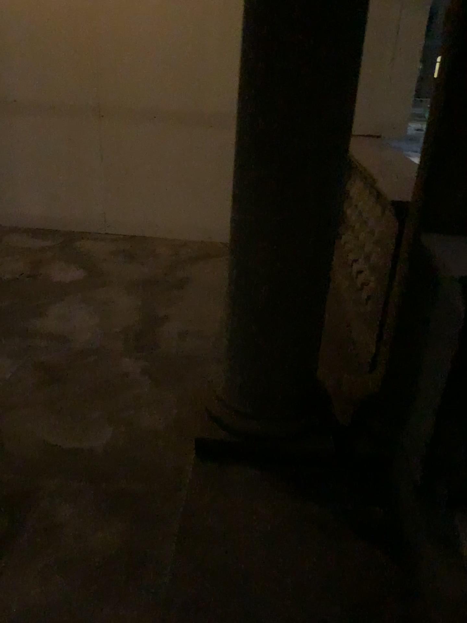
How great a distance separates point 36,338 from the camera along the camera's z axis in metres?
2.99

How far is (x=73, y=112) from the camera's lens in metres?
4.47

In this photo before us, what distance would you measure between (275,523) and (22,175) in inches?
160

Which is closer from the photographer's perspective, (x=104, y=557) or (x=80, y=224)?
(x=104, y=557)

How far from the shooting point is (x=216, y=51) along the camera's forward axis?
4160 millimetres

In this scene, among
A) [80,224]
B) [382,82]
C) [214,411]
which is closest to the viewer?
[214,411]

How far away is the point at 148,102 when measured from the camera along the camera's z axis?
438 centimetres

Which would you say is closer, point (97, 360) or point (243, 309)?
point (243, 309)

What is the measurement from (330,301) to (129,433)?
63.4 inches

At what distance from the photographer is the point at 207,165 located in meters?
4.54

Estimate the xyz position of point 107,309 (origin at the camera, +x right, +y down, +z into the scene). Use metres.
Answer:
(-0.83, 0.03, 3.41)

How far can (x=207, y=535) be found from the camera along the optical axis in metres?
1.77

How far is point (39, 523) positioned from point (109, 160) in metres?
3.51

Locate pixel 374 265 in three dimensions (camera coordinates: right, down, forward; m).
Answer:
(0.94, -0.26, 3.43)

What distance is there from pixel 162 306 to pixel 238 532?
192cm

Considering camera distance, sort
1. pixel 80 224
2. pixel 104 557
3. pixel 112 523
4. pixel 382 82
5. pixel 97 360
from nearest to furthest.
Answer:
1. pixel 104 557
2. pixel 112 523
3. pixel 97 360
4. pixel 382 82
5. pixel 80 224

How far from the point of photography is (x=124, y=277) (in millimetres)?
3928

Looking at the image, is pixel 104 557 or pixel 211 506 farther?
pixel 211 506

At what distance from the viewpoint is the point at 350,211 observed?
3.88 meters

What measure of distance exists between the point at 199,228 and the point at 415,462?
3346 mm

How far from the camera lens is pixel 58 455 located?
210 cm

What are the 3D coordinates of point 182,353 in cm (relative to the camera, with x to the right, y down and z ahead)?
(-28, 27, 291)

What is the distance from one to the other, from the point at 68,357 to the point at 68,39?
2.89 meters
